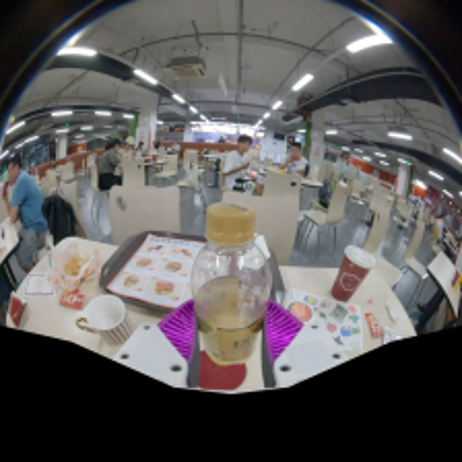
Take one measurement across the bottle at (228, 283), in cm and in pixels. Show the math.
Physical span ≈ 4.5 cm
Opposite edges: (192, 283), (271, 283)
Span in the image = 271 - 192 = 79 px
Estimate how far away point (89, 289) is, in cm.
30.4
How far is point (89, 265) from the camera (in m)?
0.311
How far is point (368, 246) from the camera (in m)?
1.086
